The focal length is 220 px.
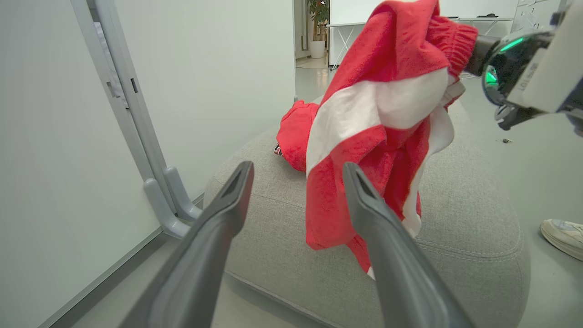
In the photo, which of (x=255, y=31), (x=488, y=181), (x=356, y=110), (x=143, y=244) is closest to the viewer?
(x=356, y=110)

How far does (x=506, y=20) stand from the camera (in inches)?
99.69

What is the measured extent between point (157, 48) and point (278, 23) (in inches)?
27.27

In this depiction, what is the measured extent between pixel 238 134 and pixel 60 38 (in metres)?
0.607

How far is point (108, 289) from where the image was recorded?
570 mm

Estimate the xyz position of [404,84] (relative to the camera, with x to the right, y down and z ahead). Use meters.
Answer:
(0.080, -0.052, 0.158)

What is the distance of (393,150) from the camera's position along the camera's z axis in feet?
0.615

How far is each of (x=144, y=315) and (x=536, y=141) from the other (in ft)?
6.144

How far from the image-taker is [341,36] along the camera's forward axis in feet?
11.593

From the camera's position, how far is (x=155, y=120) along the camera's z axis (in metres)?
0.611

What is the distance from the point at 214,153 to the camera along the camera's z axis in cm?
83.6

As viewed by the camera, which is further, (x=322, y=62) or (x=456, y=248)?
(x=322, y=62)

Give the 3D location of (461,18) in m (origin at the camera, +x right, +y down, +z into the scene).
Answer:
(2.112, -1.734, 2.673)

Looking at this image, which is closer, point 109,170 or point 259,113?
point 109,170

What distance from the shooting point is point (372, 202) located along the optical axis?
8.0 cm

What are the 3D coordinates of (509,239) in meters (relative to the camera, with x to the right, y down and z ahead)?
(0.273, 0.103, 0.268)

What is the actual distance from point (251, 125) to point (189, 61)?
0.395 m

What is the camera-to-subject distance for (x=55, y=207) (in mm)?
432

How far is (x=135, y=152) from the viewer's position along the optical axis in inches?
22.54

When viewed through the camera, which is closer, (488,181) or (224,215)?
(224,215)

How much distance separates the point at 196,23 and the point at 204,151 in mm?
410

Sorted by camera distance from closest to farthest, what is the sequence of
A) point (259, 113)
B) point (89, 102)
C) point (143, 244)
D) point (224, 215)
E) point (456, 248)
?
1. point (224, 215)
2. point (456, 248)
3. point (89, 102)
4. point (143, 244)
5. point (259, 113)

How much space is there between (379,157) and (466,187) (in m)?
0.244
